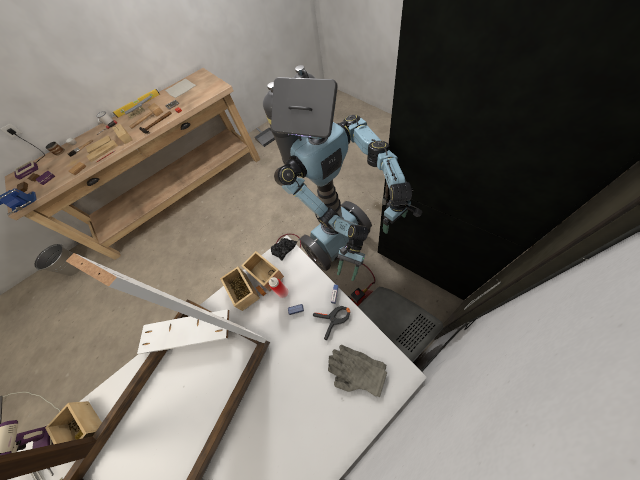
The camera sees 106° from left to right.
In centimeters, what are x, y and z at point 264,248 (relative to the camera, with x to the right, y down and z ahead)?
(-53.8, 8.2, 236.0)

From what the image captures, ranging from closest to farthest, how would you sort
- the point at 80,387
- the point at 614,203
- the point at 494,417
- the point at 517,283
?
the point at 494,417
the point at 614,203
the point at 517,283
the point at 80,387

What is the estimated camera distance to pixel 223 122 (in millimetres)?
2956

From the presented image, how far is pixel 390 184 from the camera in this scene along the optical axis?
963mm

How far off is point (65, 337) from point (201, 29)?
3.15 m

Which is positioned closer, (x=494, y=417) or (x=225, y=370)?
(x=494, y=417)

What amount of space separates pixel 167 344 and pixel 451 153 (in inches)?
56.88

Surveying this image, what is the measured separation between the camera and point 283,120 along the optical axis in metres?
1.04

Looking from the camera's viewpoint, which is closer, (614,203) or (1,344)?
(614,203)

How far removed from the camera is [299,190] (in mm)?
1238

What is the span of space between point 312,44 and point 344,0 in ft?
2.28

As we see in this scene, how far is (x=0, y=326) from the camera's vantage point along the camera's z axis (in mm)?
2394

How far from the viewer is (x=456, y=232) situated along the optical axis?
1324 millimetres

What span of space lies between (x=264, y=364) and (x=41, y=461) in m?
0.72

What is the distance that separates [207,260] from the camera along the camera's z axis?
2.40 meters

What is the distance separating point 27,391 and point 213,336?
7.777ft

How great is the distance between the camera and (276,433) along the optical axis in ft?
2.96

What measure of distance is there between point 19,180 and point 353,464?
10.287 ft

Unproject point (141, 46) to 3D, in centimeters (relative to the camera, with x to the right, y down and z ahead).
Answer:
(-157.8, -171.1, 215.3)

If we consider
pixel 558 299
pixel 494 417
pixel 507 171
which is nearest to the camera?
pixel 494 417

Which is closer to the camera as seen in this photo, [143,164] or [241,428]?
[241,428]

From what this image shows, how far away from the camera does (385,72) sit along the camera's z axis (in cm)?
273.1

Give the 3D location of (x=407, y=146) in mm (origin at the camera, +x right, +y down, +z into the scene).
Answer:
(395, -422, 1098)
